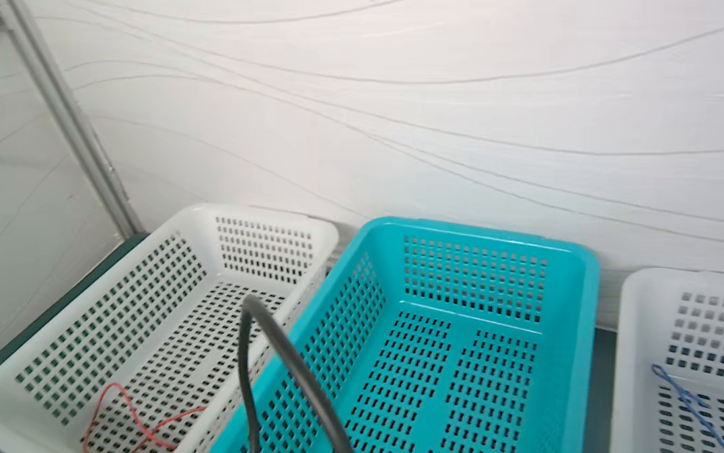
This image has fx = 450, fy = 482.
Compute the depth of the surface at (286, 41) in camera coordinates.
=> 496 millimetres.
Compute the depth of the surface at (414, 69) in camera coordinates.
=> 454 millimetres.
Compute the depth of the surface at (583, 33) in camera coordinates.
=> 376 millimetres.
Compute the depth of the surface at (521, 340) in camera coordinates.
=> 515 millimetres.
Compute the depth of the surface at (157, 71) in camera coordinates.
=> 608 millimetres.
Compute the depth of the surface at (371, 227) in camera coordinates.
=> 552 millimetres.
